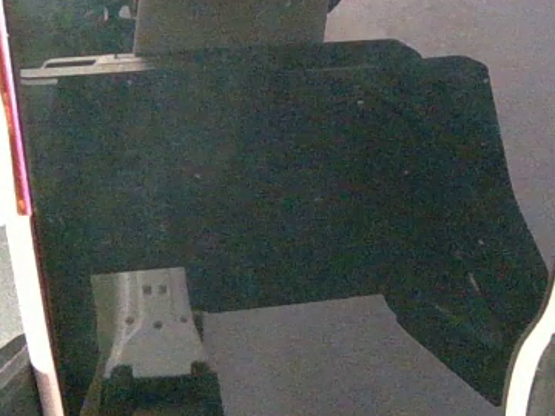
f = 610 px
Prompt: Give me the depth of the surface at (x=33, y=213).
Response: approx. 7.5 centimetres

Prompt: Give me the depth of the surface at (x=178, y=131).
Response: approx. 7.5 centimetres

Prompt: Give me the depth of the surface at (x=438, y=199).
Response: approx. 8.4 centimetres

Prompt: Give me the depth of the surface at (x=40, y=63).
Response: approx. 6.9 centimetres

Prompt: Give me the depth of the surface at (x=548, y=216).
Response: approx. 8.5 centimetres

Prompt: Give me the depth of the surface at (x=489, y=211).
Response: approx. 8.5 centimetres

